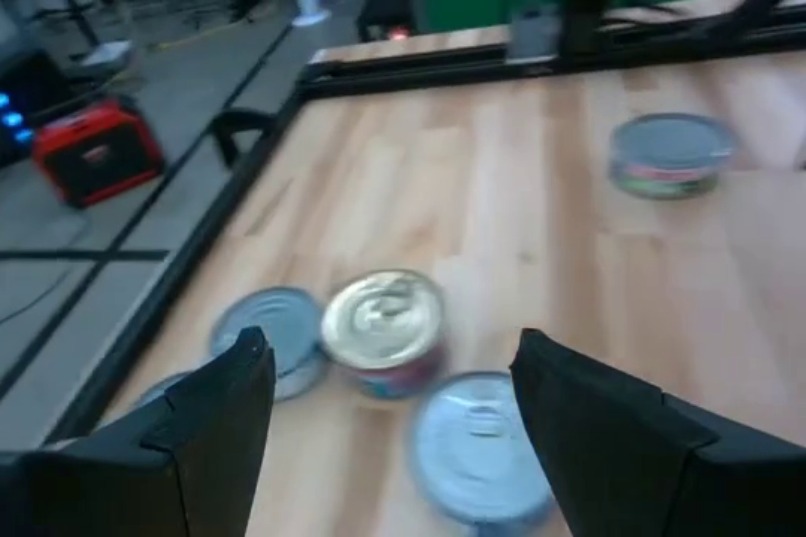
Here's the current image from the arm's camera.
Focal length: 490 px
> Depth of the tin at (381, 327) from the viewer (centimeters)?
32.4 centimetres
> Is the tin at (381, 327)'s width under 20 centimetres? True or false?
True
